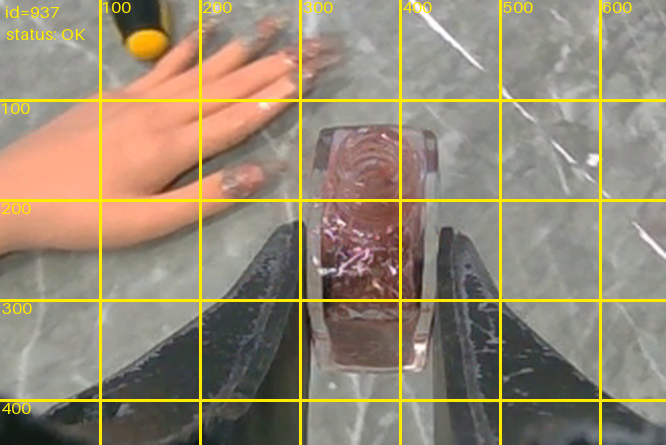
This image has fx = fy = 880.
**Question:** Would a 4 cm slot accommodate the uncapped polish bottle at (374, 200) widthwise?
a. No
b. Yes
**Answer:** b.

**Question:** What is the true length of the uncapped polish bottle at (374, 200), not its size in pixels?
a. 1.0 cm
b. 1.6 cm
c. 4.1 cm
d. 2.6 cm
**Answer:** c.

